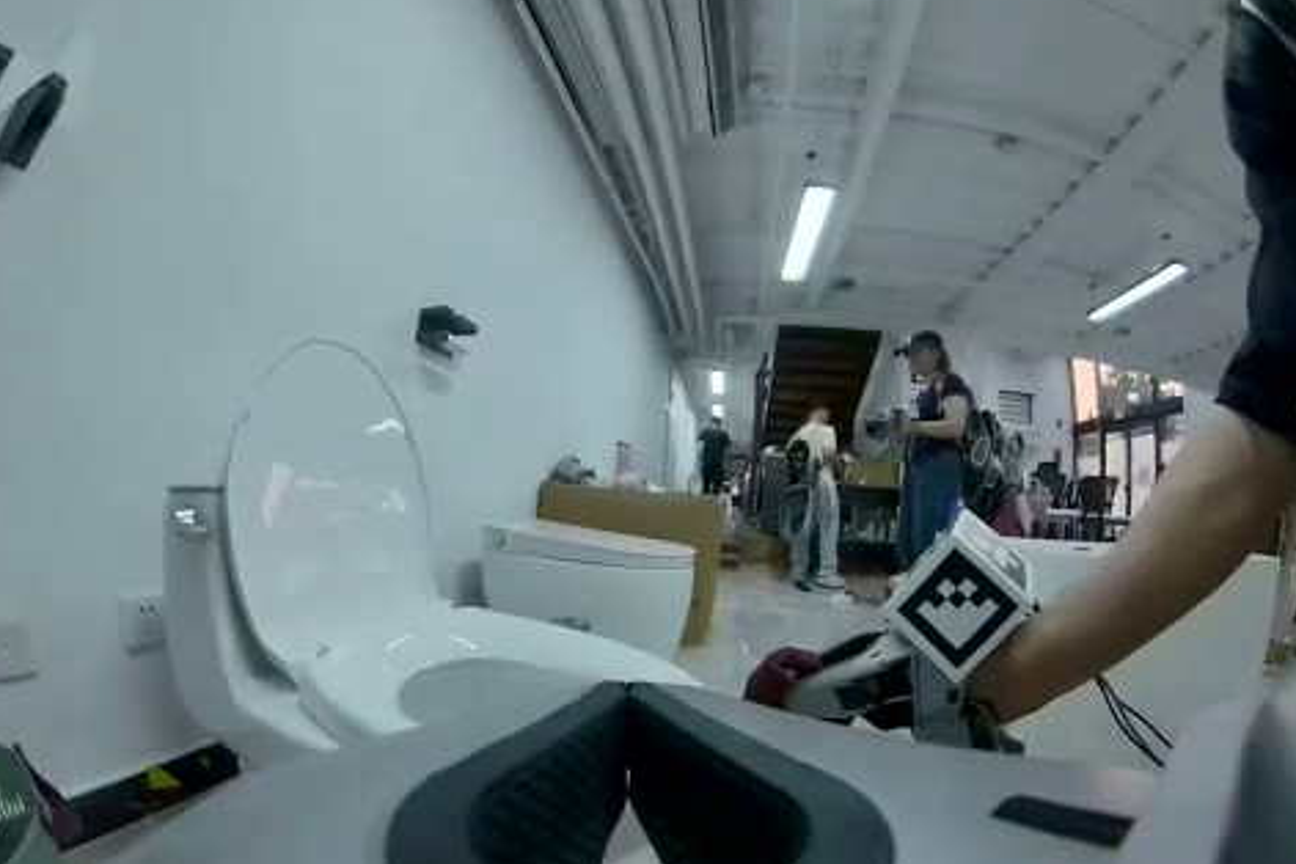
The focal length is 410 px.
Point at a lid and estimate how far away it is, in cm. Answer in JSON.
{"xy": [535, 535], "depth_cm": 123.9}
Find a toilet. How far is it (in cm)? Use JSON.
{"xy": [309, 623], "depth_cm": 43.2}
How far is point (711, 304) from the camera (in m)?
4.31
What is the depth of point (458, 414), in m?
1.30
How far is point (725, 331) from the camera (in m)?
4.76
